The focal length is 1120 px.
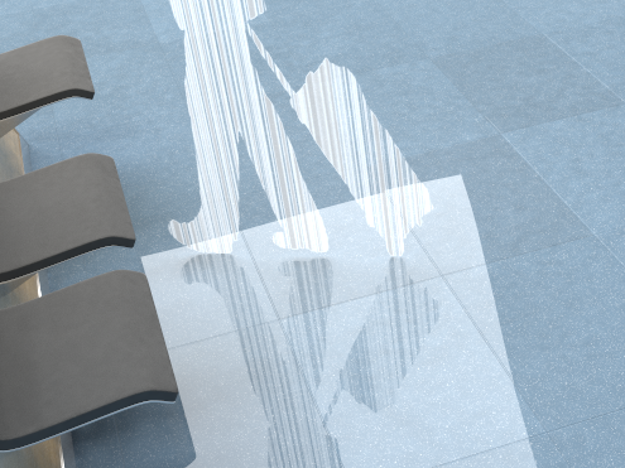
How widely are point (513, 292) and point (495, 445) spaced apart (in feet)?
2.08

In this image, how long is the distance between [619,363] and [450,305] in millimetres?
528

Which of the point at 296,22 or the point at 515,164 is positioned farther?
the point at 296,22

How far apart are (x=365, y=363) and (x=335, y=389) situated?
0.40 feet

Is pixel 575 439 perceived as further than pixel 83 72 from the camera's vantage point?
No

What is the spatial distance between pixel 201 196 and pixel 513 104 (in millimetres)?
1336

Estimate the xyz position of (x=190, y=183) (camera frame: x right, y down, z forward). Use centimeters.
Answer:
(-42, -17, 393)

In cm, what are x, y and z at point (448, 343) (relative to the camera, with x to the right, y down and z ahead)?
(37, 29, 298)

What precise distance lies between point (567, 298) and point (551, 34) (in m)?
1.86

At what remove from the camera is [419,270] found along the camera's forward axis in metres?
3.29

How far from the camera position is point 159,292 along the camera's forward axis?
3.38 meters

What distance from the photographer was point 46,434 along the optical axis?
2.32 meters

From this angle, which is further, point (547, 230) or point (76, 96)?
point (76, 96)

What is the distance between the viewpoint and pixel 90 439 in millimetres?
2857

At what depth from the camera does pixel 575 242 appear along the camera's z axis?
10.9ft

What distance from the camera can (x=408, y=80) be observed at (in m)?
4.42

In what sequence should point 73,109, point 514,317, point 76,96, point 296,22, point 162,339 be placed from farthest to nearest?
point 296,22
point 73,109
point 76,96
point 514,317
point 162,339

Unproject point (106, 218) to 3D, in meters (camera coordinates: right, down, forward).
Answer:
(-0.52, -0.04, 2.96)

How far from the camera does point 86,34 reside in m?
5.23

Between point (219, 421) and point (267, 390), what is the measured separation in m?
0.16

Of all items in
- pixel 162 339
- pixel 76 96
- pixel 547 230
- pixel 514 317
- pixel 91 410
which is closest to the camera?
pixel 91 410

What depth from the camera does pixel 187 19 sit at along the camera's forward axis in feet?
10.2

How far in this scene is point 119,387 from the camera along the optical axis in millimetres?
2357
